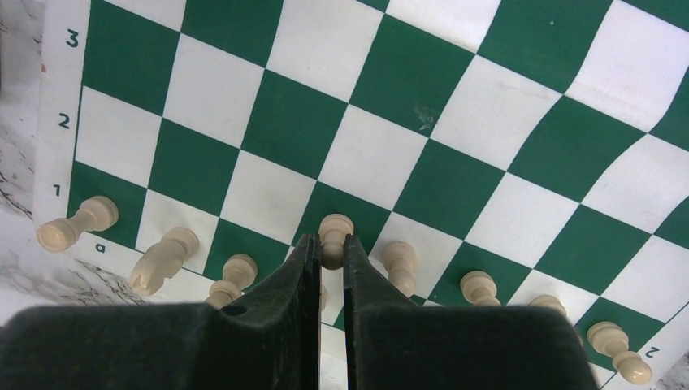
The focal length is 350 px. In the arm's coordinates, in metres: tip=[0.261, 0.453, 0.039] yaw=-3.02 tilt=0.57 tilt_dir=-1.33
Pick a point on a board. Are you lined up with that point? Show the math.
Board: pixel (470, 122)
Spot straight below the gripper: (337, 226)
Offset right in the picture ≈ 0.056 m
Offset up in the picture ≈ 0.048 m
Picture right, in the arm's axes = (cos(yaw), sin(yaw)) = (cos(-3.02), sin(-3.02)) = (-0.993, -0.121)
Picture up, in the arm's axes = (-sin(yaw), cos(yaw)) = (0.121, -0.993)
Move = offset right × picture right + offset up × picture up = 0.056 × (-0.993, -0.121) + 0.048 × (0.121, -0.993) = (-0.050, -0.054) m
Goal = tip + move = (0.261, 0.453) + (-0.050, -0.054) = (0.211, 0.399) m
Length of the move = √((-0.050)² + (-0.054)²) = 0.074 m
Lined up (within 0.02 m)? 0.074 ≥ 0.02, so no
